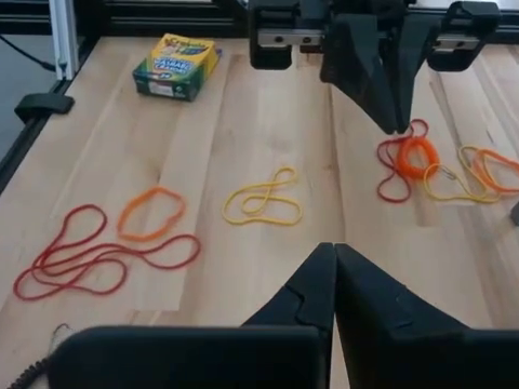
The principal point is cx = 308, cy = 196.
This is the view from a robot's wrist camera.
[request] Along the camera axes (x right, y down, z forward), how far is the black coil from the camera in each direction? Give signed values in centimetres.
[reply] -19.2, 12.4, 24.6
